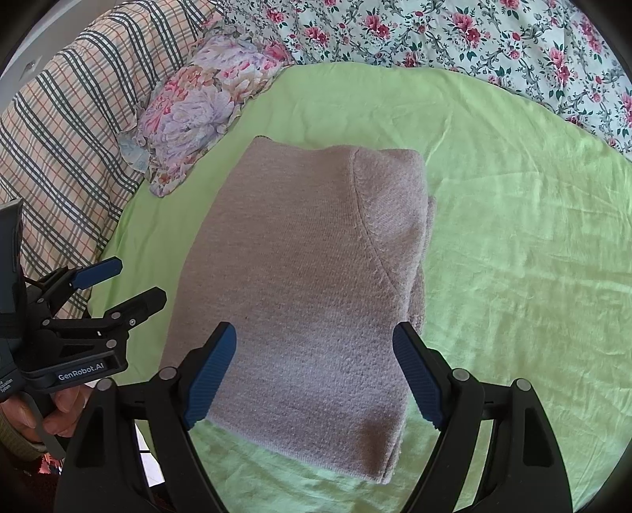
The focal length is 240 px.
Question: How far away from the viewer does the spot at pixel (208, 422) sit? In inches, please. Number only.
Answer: 7.3

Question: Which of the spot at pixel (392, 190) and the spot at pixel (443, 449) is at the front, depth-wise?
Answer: spot at pixel (443, 449)

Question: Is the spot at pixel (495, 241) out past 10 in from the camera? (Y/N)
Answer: N

